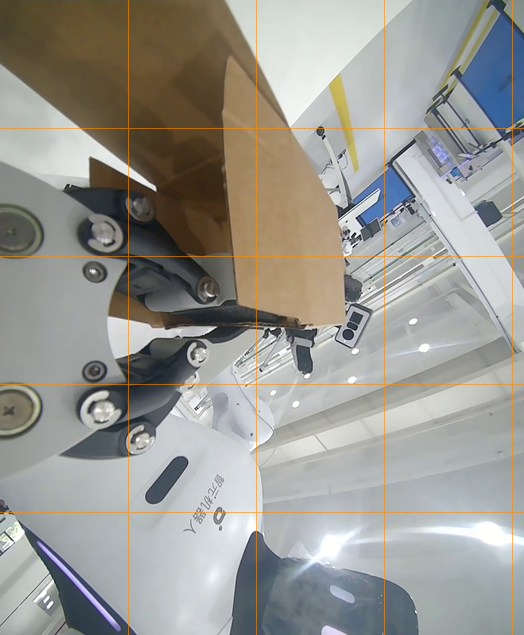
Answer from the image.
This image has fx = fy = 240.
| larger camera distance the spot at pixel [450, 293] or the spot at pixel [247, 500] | the spot at pixel [450, 293] |
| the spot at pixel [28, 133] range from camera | 0.224 metres |
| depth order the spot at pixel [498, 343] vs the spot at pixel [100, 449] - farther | the spot at pixel [498, 343] |
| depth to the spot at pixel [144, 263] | 0.074 metres |
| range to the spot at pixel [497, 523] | 2.190 metres |
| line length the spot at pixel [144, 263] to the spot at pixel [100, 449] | 0.054 metres |
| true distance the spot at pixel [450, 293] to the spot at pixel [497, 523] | 4.583 metres |
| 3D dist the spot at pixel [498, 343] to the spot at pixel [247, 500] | 5.414 metres |
